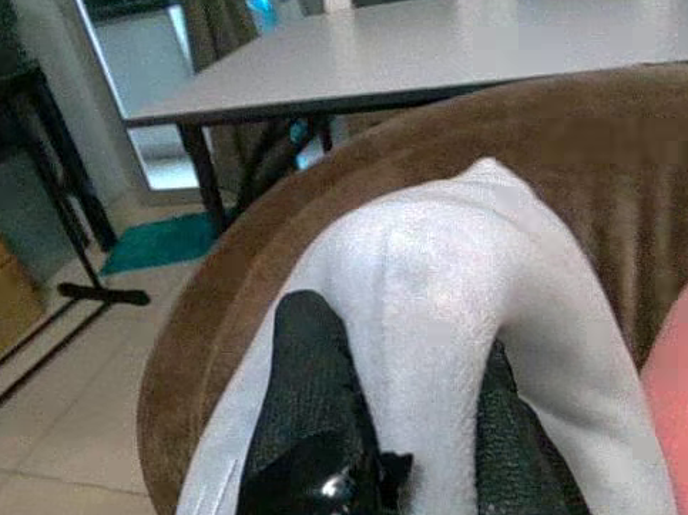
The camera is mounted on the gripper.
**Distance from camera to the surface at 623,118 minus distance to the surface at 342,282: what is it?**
442 mm

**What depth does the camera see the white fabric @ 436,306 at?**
67 mm

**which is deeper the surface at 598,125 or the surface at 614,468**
the surface at 598,125

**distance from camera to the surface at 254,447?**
60 mm

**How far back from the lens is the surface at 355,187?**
568 mm

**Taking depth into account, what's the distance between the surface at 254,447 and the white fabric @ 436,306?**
26 mm

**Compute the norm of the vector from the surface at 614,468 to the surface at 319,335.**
67 mm

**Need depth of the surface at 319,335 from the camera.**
69 mm

